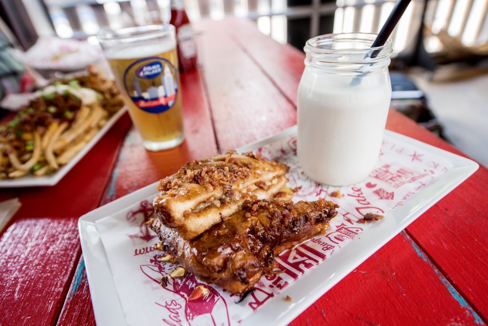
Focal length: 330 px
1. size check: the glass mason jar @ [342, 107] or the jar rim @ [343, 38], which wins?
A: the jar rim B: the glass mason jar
B
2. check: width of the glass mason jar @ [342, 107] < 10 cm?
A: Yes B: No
A
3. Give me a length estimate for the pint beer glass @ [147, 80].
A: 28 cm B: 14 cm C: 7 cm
B
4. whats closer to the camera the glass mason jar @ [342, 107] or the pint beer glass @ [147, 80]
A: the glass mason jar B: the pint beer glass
A
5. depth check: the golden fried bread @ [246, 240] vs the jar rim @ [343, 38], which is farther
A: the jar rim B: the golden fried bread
A
